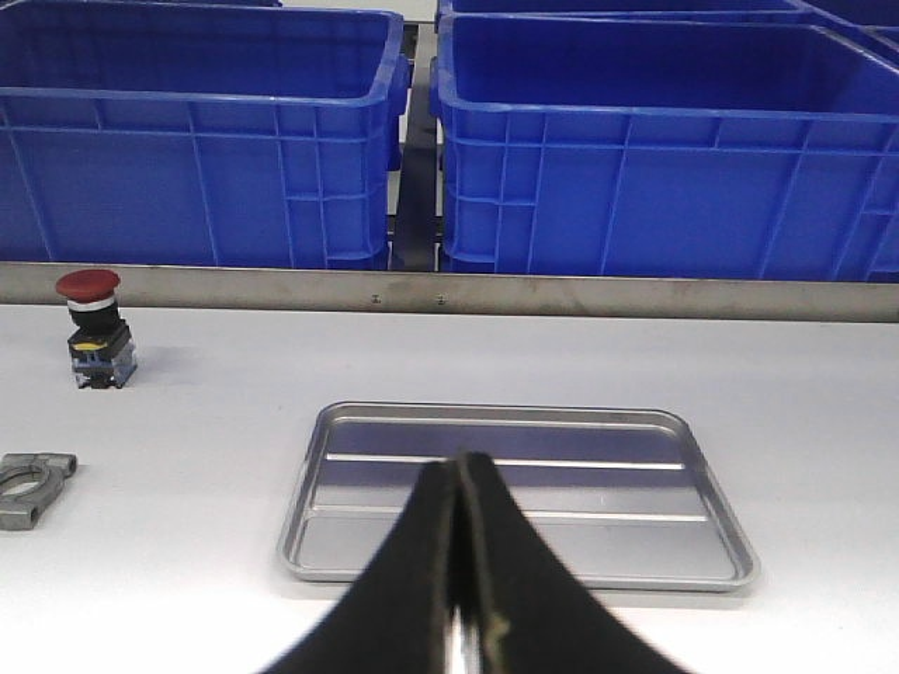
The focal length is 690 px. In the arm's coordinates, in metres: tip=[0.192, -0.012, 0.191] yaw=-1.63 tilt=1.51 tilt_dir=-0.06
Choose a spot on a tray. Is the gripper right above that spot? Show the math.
Tray: at (615, 485)
Where the gripper would land: below the image
Offset right in the image ≈ 0.100 m
Offset up in the image ≈ 0.235 m
Image right, in the arm's axes = (cos(yaw), sin(yaw)) = (cos(-1.63), sin(-1.63)) = (-0.059, -0.998)
Image up, in the arm's axes = (-sin(yaw), cos(yaw)) = (0.998, -0.059)
Move = offset right × image right + offset up × image up = 0.100 × (-0.059, -0.998) + 0.235 × (0.998, -0.059) = (0.229, -0.114) m
Target = tip + move = (0.192, -0.012) + (0.229, -0.114) = (0.421, -0.126) m
Length of the move = √(0.229² + (-0.114)²) = 0.256 m
Lined up (within 0.02 m)? 0.256 ≥ 0.02, so no
